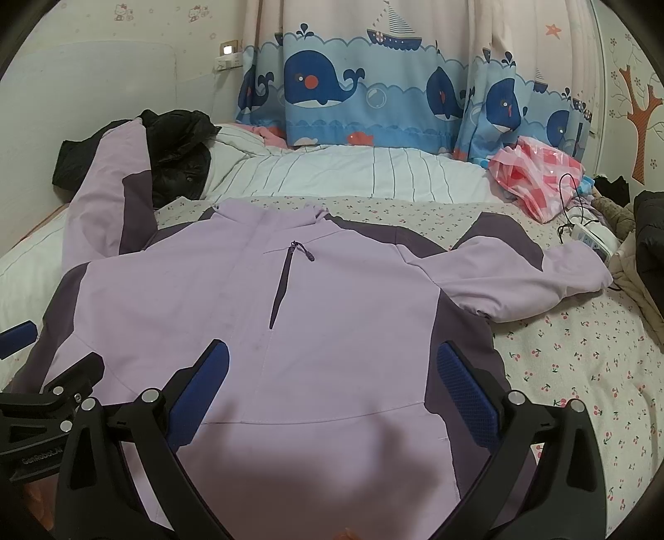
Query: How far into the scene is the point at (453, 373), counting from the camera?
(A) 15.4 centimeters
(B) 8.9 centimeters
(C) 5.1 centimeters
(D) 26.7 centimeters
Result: B
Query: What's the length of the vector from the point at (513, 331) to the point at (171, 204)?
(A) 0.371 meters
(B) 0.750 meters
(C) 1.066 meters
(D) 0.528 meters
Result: B
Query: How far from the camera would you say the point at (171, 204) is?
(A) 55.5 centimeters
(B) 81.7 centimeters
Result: A
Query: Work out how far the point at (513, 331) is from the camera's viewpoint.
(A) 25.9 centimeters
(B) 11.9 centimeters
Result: A
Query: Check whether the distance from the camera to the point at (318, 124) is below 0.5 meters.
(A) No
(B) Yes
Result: A
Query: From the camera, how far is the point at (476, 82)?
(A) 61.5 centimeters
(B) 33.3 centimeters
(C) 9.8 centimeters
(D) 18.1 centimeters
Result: A
